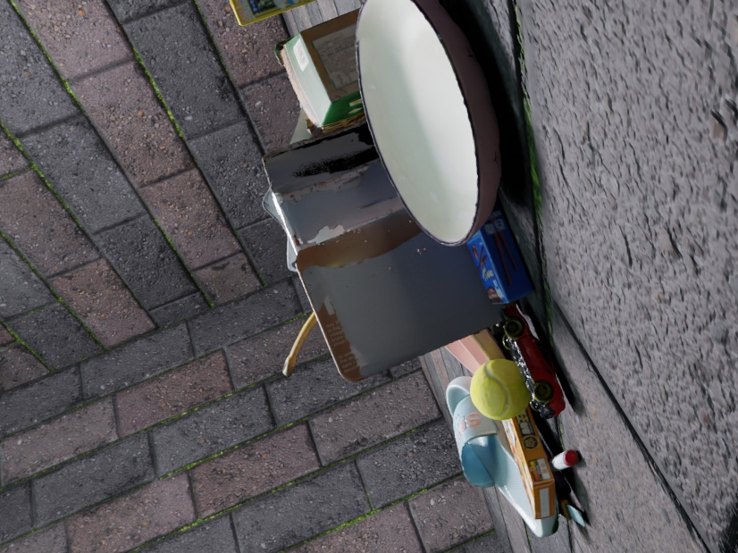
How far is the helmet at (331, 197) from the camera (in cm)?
105.7
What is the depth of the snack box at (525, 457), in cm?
91.0
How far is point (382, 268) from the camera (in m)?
0.71
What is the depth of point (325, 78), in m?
0.84
